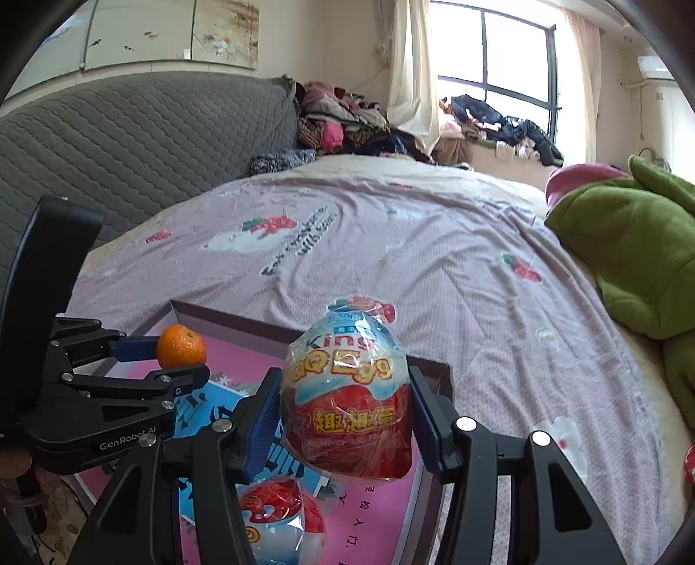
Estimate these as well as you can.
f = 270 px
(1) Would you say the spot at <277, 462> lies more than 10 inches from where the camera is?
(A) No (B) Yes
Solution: (A) No
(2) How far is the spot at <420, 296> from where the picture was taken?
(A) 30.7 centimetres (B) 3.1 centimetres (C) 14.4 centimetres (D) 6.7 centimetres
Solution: (A) 30.7 centimetres
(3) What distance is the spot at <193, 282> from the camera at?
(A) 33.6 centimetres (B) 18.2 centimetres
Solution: (A) 33.6 centimetres
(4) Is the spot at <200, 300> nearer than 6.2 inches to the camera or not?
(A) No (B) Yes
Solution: (A) No
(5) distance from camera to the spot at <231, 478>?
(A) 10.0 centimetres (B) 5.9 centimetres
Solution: (B) 5.9 centimetres
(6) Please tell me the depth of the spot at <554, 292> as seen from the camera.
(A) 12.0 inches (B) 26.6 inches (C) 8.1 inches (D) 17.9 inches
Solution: (A) 12.0 inches
